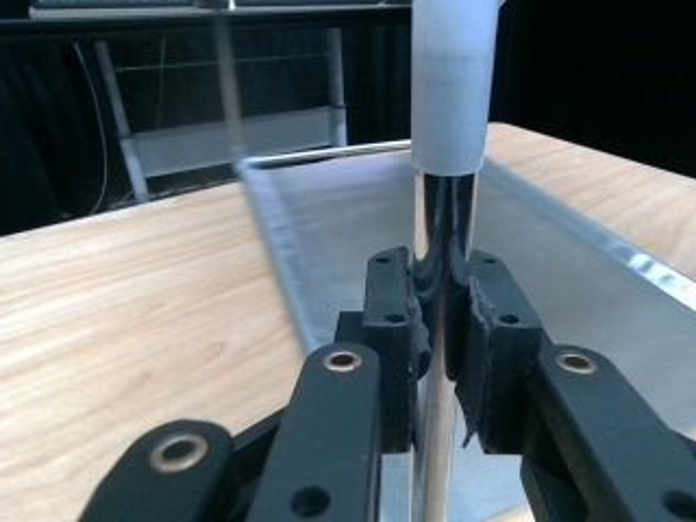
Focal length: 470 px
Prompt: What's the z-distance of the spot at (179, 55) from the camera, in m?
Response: 1.674 m

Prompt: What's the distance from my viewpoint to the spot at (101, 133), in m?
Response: 1.583 m

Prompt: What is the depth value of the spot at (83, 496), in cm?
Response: 21.0 cm

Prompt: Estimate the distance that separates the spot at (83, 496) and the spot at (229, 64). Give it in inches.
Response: 68.9 in

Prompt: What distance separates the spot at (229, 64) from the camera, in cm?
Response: 173.1 cm

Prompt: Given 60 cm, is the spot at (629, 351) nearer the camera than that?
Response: yes

